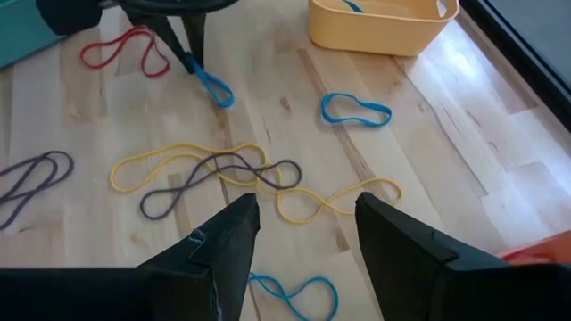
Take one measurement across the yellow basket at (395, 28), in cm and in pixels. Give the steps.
Actual size ≈ 13.5 cm
Edge pixels: (309, 28), (442, 28)
Size in pixels = 442 - 309 = 133 px
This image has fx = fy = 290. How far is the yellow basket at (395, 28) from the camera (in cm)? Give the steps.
Distance = focal length × actual size / size in pixels = 290 × 13.5 / 133 = 29.4 cm
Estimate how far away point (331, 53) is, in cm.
33.3
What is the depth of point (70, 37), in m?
0.33
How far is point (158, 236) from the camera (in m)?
0.24
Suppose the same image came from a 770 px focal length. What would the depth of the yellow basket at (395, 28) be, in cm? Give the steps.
Distance = focal length × actual size / size in pixels = 770 × 13.5 / 133 = 78.2 cm
